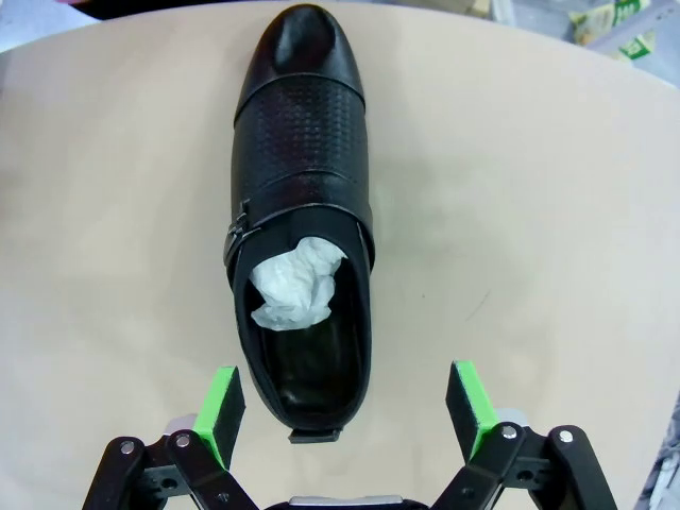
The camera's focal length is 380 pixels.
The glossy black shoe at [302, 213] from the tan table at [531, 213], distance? Approximately 191 millimetres
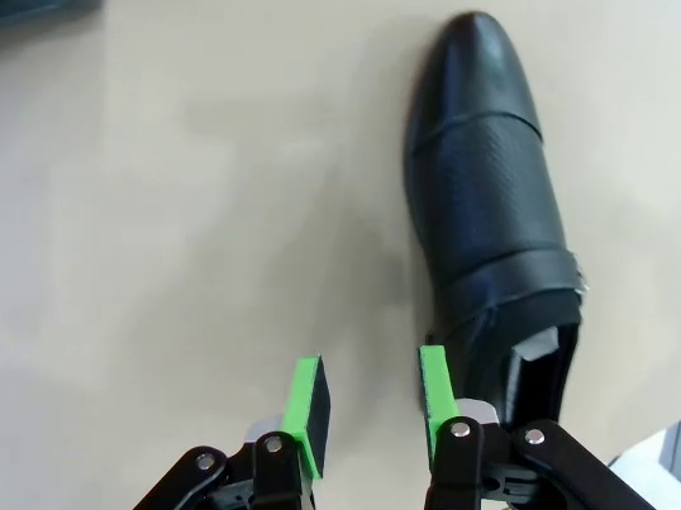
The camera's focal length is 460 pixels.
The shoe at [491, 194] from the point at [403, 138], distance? Approximately 69 millimetres
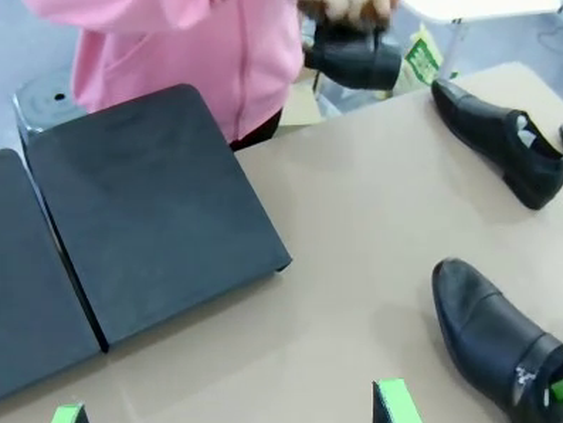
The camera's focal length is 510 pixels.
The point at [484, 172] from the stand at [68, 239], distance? Approximately 608 millimetres
